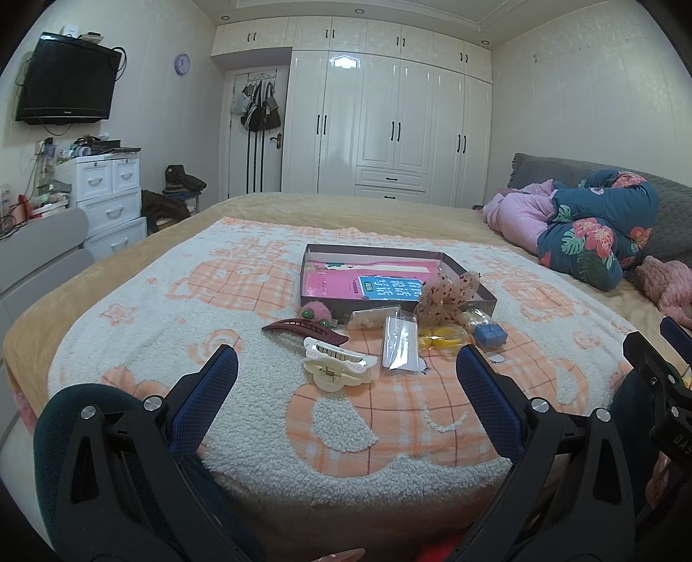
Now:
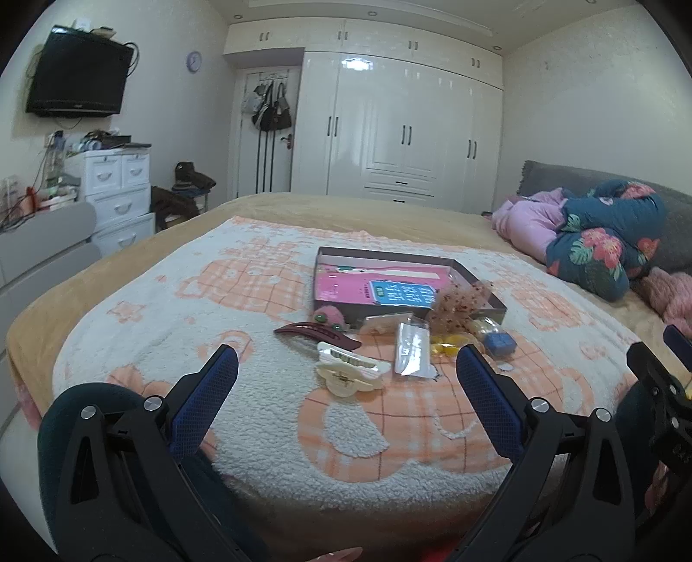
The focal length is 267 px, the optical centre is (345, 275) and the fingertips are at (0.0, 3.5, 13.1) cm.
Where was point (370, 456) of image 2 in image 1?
[359, 450]
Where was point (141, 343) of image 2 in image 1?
[133, 344]
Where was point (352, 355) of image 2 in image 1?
[339, 350]
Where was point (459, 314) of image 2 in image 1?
[447, 306]
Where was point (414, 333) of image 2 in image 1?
[401, 326]
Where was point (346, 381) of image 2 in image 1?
[333, 375]
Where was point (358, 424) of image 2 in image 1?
[346, 419]
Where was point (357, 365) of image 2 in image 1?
[344, 359]
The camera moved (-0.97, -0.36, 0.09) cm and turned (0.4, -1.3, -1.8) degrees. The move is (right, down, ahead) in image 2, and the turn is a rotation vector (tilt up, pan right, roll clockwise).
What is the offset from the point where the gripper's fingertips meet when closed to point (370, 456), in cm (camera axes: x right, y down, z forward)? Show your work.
Same point in image 1: (359, 450)
Lens distortion: too large to triangulate
Estimated depth: about 18.3 cm
Right of the camera: about 2.1 cm
Down from the camera: about 15.0 cm
Offset = (right, down, depth) - fingertips = (2.1, 15.0, 18.3) - (0.0, 3.5, 13.1) = (2.1, 11.5, 5.2) cm
Is that point where the fingertips would close? no
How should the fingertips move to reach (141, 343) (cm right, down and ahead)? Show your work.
Same point in image 1: (133, 344)
Lens distortion: too large to triangulate
Estimated depth: about 23.4 cm
Right of the camera: about -23.6 cm
Down from the camera: about 7.9 cm
Offset = (right, down, depth) - fingertips = (-23.6, 7.9, 23.4) - (0.0, 3.5, 13.1) = (-23.6, 4.4, 10.3) cm
Is that point where the fingertips would close? no
